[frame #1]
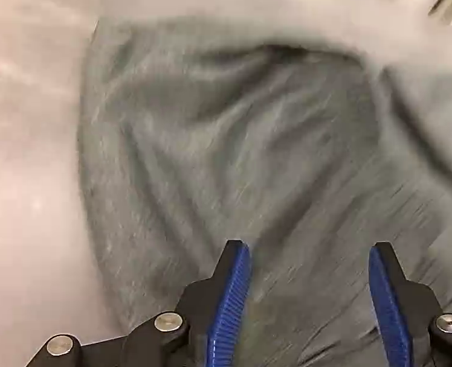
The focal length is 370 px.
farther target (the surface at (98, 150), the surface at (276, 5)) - The surface at (276, 5)
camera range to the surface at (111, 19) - 306 mm
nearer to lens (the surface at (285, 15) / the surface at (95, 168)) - The surface at (95, 168)
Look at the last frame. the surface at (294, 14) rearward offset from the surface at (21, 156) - 243 mm
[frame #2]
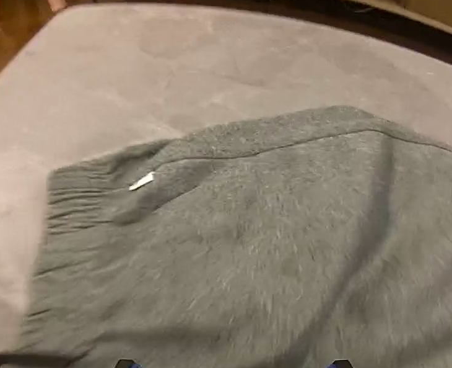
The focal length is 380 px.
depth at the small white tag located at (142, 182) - 239 mm
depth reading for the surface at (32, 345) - 176 mm
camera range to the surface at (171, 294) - 191 mm
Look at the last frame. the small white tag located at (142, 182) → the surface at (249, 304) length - 105 mm
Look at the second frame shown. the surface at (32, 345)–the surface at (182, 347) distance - 86 mm
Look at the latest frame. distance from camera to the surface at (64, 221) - 227 mm
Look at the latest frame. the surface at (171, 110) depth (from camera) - 286 mm
